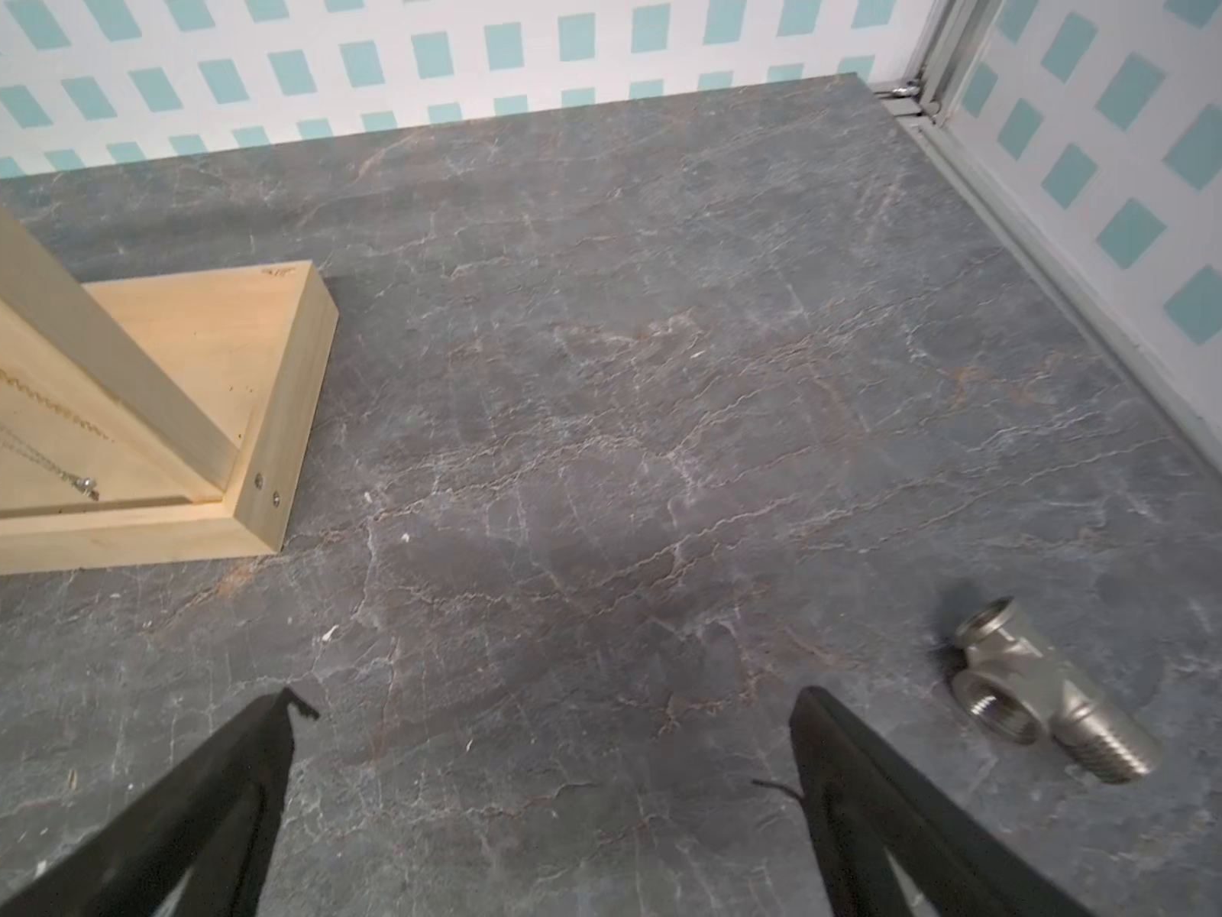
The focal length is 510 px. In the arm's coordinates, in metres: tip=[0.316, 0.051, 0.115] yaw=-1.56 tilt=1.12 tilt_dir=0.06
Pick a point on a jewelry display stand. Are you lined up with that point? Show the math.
Jewelry display stand: at (40, 374)
Where the gripper would land, going straight down: (571, 797)
Error right in the image ≈ -0.159 m
Error up in the image ≈ 0.094 m
Image right, in the arm's axes = (cos(yaw), sin(yaw)) = (cos(-1.56), sin(-1.56)) = (0.011, -1.000)
Image up, in the arm's axes = (-sin(yaw), cos(yaw)) = (1.000, 0.011)
Move = error right × image right + error up × image up = -0.159 × (0.011, -1.000) + 0.094 × (1.000, 0.011) = (0.092, 0.160) m
Goal = tip + move = (0.316, 0.051) + (0.092, 0.160) = (0.408, 0.211) m
Length of the move = √(0.092² + 0.160²) = 0.185 m
Lined up (within 0.02 m)? 0.185 ≥ 0.02, so no
